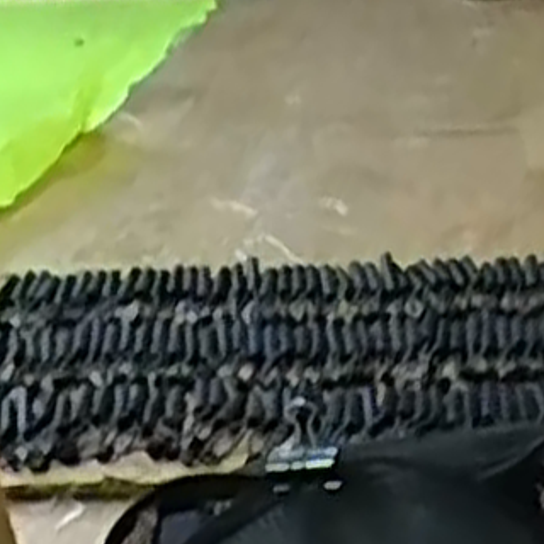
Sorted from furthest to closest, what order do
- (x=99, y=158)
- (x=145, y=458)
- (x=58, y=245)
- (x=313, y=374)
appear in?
(x=99, y=158) → (x=58, y=245) → (x=313, y=374) → (x=145, y=458)

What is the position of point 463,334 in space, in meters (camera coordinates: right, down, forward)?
(0.109, 0.035, 0.732)

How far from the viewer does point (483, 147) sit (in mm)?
1020

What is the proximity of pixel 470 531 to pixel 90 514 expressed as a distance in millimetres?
247

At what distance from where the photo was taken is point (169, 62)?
4.662 ft

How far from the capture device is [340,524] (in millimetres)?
441

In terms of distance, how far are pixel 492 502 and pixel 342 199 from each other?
573mm

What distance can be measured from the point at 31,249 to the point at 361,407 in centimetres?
35.4

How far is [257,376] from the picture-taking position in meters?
0.715

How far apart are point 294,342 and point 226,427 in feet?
0.347

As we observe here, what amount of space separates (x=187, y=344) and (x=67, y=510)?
155mm

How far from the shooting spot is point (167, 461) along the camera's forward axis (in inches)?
25.32

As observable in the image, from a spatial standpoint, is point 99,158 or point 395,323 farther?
point 99,158

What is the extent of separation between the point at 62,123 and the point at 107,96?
0.096 metres

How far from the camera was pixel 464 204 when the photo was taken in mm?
946

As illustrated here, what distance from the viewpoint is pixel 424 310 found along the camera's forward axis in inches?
30.39

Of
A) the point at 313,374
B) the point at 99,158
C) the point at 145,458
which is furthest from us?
the point at 99,158

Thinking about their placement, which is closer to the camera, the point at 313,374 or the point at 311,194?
the point at 313,374

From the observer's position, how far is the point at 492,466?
45.3 centimetres

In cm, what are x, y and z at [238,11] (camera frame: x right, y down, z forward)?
(-3.7, -31.4, 162.3)

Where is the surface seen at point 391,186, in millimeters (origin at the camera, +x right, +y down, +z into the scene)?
(93, -66, 1007)

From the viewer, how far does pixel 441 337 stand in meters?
0.733

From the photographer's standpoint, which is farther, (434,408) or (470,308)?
(470,308)
